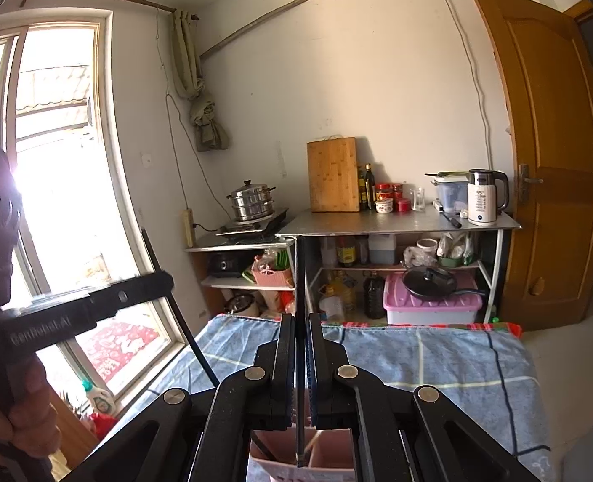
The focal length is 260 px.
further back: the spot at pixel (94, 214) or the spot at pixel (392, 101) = The spot at pixel (94, 214).
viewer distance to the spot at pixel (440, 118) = 119.7 cm.
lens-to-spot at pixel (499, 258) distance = 92.4 cm.
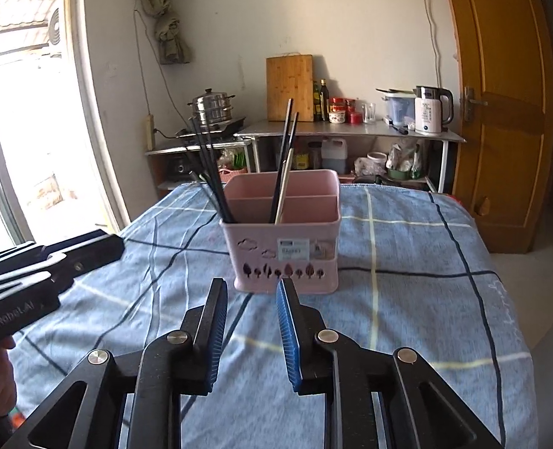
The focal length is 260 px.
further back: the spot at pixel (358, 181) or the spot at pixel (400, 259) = The spot at pixel (358, 181).
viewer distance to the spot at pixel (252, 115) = 169.9 cm.
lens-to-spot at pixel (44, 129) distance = 212.7 cm.
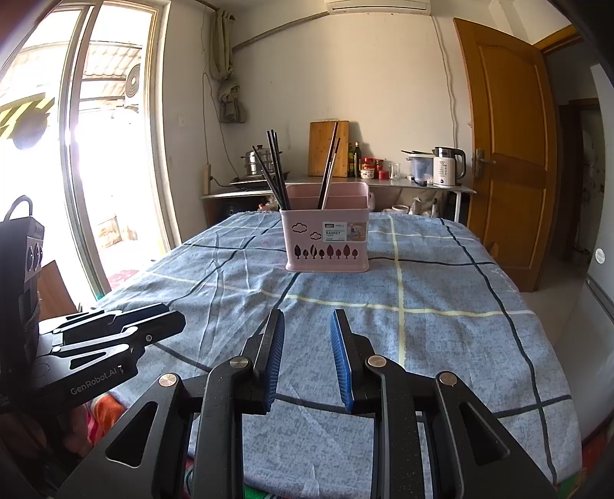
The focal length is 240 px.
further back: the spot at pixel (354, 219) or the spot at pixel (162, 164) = The spot at pixel (162, 164).
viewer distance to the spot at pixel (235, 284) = 38.0 cm.
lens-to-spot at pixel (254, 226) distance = 68.0 cm.
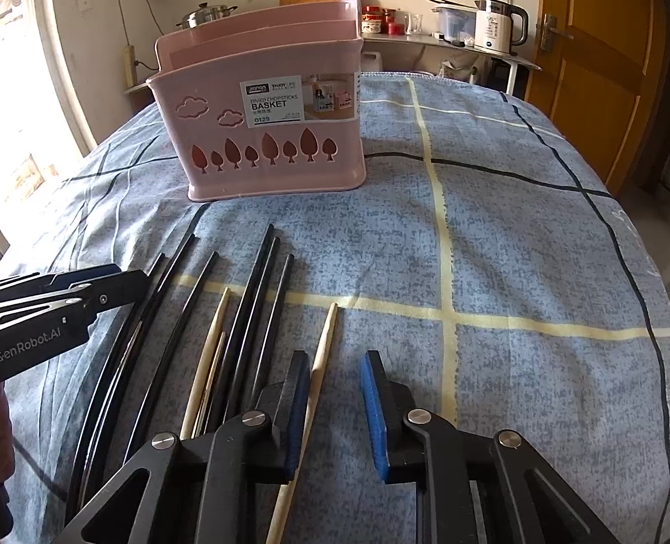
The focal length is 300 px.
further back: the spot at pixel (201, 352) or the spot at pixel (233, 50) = The spot at pixel (233, 50).
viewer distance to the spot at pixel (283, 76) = 15.1 cm.
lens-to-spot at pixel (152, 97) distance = 118.5 cm.
